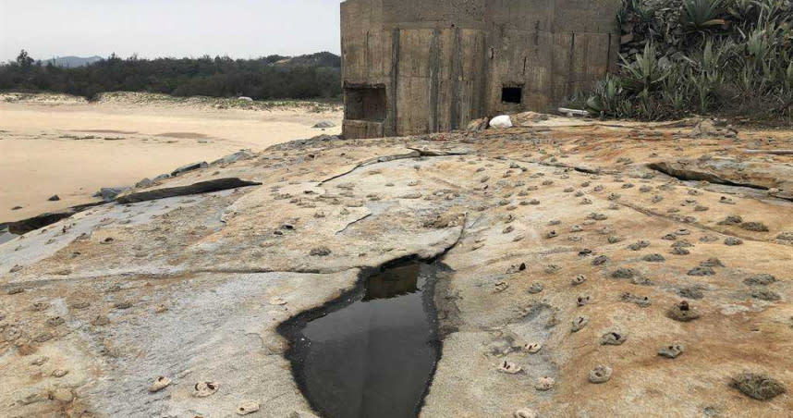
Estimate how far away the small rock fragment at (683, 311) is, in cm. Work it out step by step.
Edge pixels: (666, 314), (699, 314)
True size ≈ 15.0 cm
Size in pixels = 699 - 666 = 33 px
Focal length ≈ 540 px
Distance = focal length * true size / size in pixels = 540 * 15.0 / 33 = 245.5 cm
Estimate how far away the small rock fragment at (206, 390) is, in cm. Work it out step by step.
Edge pixels: (194, 388), (218, 388)
True size ≈ 11.0 cm
Size in pixels = 218 - 194 = 24 px
Distance = focal length * true size / size in pixels = 540 * 11.0 / 24 = 247.5 cm
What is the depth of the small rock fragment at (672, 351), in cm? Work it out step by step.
Edge pixels: (657, 351), (684, 351)
True size ≈ 10.8 cm
Size in pixels = 684 - 657 = 27 px
Distance = focal length * true size / size in pixels = 540 * 10.8 / 27 = 216.0 cm
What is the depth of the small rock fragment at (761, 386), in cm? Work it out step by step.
Edge pixels: (735, 375), (779, 396)
True size ≈ 16.7 cm
Size in pixels = sqrt((779 - 735)^2 + (396 - 375)^2) = 49 px
Distance = focal length * true size / size in pixels = 540 * 16.7 / 49 = 184.0 cm
